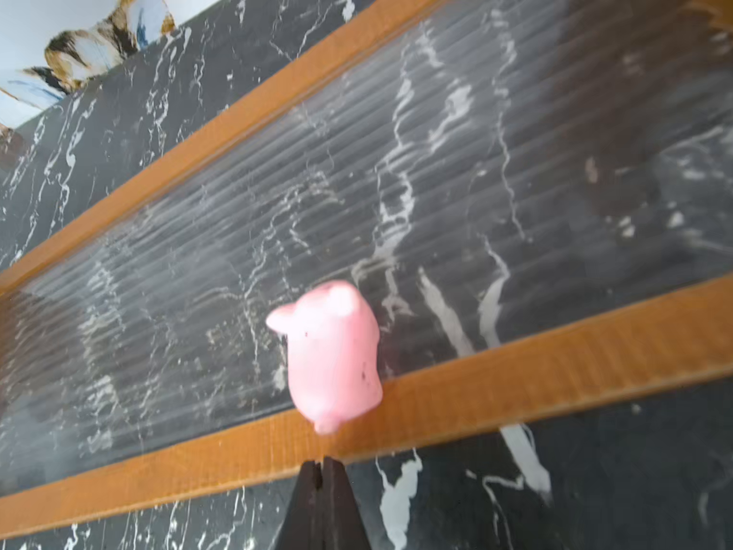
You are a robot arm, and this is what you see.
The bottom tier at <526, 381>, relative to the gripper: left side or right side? Right.
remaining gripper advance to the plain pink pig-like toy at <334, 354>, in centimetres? 1.5 cm.
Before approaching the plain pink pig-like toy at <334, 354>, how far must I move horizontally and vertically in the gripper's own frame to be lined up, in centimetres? Right by 0.2 cm; up by 3.0 cm.
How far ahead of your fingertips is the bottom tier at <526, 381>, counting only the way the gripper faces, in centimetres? 1.0 cm.
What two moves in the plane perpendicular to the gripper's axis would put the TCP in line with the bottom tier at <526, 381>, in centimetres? Right by 5.7 cm; up by 2.6 cm.
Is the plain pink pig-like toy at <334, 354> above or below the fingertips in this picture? Above.
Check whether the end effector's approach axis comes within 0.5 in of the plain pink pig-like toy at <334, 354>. Nope.
